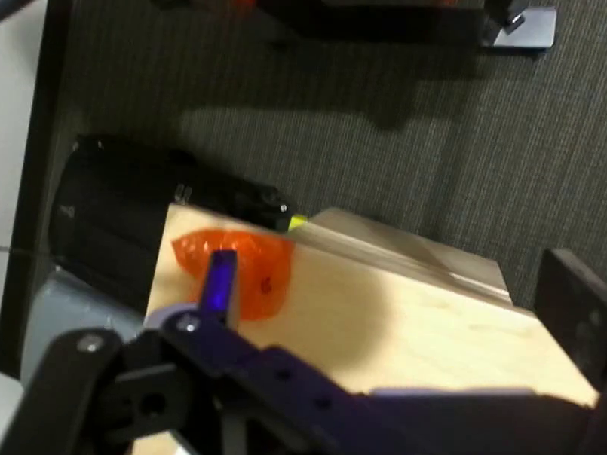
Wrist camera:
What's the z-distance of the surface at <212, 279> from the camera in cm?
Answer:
14 cm
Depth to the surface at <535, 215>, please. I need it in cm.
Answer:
129 cm
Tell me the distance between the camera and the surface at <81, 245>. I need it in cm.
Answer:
133 cm
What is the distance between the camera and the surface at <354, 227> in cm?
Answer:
121 cm
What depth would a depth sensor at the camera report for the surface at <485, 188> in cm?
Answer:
131 cm
